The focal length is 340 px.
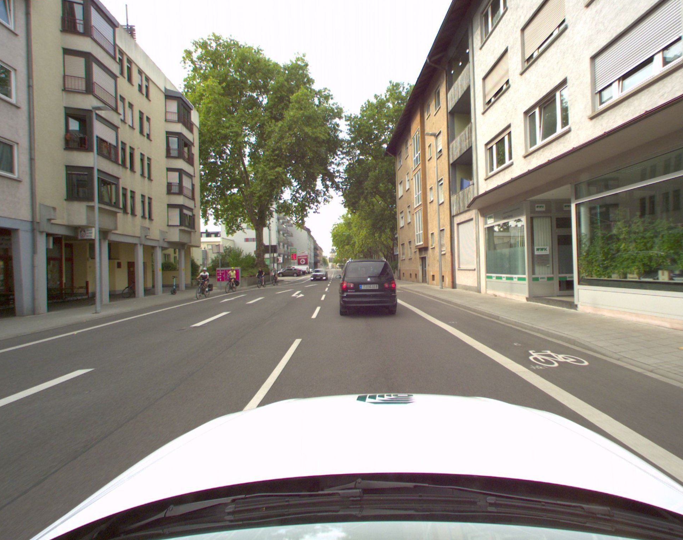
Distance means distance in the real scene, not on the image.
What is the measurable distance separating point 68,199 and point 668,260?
2185 cm

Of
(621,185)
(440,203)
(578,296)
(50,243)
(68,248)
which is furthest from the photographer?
(68,248)

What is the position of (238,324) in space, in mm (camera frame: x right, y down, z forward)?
(-2767, 1462, 9957)

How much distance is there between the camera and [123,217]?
21.4 meters

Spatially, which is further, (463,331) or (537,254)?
(537,254)

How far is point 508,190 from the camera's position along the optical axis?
11.0m

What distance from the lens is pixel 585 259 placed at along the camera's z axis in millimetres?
8393

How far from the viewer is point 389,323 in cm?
872

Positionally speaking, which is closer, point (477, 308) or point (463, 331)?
point (463, 331)

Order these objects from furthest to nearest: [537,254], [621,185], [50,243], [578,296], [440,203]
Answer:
[440,203], [50,243], [537,254], [578,296], [621,185]

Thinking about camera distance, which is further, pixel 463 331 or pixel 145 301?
pixel 145 301

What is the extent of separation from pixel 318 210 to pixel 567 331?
45525 millimetres

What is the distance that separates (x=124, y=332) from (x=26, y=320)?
6.87 m

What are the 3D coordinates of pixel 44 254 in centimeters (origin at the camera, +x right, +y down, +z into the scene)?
(-1225, -67, 1599)

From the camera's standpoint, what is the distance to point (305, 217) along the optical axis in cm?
5508

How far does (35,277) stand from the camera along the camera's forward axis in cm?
1540

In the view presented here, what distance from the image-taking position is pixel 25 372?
6.43 m

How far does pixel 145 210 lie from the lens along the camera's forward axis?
77.9 feet

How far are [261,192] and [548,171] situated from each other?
29552mm

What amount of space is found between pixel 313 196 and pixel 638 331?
46485 mm

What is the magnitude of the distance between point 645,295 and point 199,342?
9410 mm

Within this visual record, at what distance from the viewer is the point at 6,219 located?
1435 centimetres

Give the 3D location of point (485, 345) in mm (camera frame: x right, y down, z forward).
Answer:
(2634, 1352, 6007)
